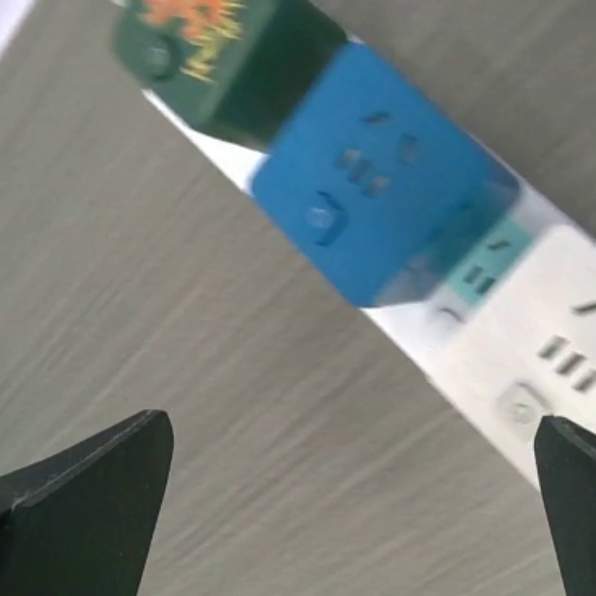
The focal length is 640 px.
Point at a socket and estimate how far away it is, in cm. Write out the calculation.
Position in the image: (375, 184)
Endpoints: (310, 259), (441, 112)
Apparent span = √((441 − 310)² + (259 − 112)²) = 197 px
Physical span ≈ 5.7 cm
Distance from the camera = focal length × physical span ÷ apparent span = 640 × 5.7 ÷ 197 = 18.5 cm
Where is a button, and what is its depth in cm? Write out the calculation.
Position in the image: (323, 220)
Endpoints: (310, 235), (338, 203)
Apparent span = √((338 − 310)² + (235 − 203)²) = 43 px
Physical span ≈ 1.3 cm
Distance from the camera = focal length × physical span ÷ apparent span = 640 × 1.3 ÷ 43 = 19.3 cm
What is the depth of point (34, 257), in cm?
38.2
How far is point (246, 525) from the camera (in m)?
0.338
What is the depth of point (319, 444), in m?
0.312
